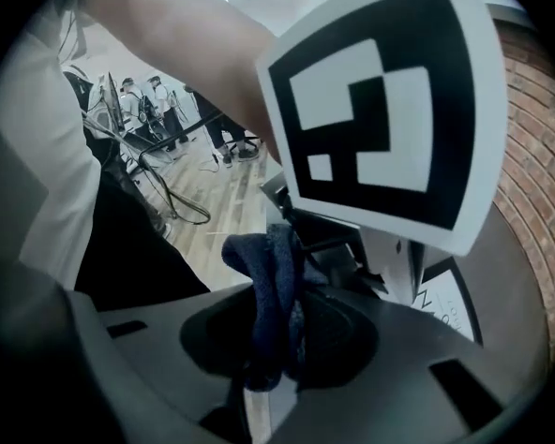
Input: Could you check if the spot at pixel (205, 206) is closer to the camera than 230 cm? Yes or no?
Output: Yes
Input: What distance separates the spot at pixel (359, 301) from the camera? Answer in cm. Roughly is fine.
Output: 5
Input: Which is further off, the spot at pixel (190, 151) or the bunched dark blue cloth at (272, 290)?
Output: spot at pixel (190, 151)
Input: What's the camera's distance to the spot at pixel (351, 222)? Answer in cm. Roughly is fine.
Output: 5
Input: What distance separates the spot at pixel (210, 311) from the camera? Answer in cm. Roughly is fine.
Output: 5
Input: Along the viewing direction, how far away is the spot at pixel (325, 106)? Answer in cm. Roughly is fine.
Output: 4
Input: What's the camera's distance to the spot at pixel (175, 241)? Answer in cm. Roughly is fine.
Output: 112
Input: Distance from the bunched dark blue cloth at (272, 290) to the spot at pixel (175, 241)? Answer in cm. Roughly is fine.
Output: 141
